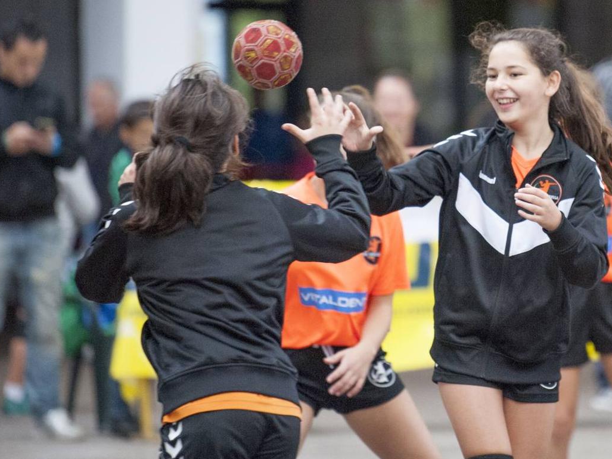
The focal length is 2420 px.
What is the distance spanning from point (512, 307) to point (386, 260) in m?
1.43

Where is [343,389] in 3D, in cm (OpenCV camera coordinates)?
(14, 59, 888)

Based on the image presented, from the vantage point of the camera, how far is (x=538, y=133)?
8.36 m

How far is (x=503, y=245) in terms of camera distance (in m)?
8.07

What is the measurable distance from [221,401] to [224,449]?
5.5 inches

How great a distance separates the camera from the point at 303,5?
28.0 metres

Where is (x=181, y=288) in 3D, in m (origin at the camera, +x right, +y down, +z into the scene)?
(-0.35, 0.17, 6.79)

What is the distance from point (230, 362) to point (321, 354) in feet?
7.78

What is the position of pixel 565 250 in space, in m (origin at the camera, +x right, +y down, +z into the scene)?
(0.81, 0.06, 7.53)

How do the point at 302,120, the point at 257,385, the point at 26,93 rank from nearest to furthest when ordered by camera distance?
1. the point at 257,385
2. the point at 26,93
3. the point at 302,120

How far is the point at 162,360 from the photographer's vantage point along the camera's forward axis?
685 cm

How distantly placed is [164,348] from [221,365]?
9.3 inches

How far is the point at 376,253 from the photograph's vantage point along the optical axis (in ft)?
30.7

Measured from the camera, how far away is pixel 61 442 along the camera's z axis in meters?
14.1

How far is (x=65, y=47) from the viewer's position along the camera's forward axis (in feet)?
70.7

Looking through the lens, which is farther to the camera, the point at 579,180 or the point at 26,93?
the point at 26,93

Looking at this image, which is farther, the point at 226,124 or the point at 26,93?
the point at 26,93

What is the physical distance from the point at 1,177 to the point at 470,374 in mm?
6456

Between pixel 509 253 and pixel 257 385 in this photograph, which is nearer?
pixel 257 385

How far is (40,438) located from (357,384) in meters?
5.81

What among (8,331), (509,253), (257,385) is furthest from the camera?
(8,331)

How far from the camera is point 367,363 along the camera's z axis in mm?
8991

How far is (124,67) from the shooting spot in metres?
20.1
